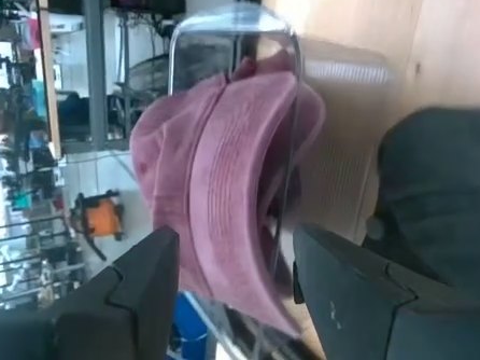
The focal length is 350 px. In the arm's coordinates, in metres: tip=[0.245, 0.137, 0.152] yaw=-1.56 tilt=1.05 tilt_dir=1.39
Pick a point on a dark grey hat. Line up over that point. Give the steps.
Dark grey hat: pixel (456, 209)
Going straight down, the gripper lands at: (439, 184)
Gap right in the image: about 0.010 m
Gap up in the image: about -0.010 m
Image right, in the arm's axes = (cos(yaw), sin(yaw)) = (cos(-1.56), sin(-1.56)) = (0.011, -1.000)
Image up, in the arm's axes = (-sin(yaw), cos(yaw)) = (1.000, 0.011)
Move = gap right * image right + gap up * image up = 0.010 * (0.011, -1.000) + (-0.010) * (1.000, 0.011) = (-0.010, -0.010) m
New position = tip + move = (0.245, 0.137) + (-0.010, -0.010) = (0.235, 0.127) m
Length of the move = sqrt((-0.010)^2 + (-0.010)^2) = 0.014 m
Already lined up (within 0.02 m)? 0.014 < 0.02, so yes
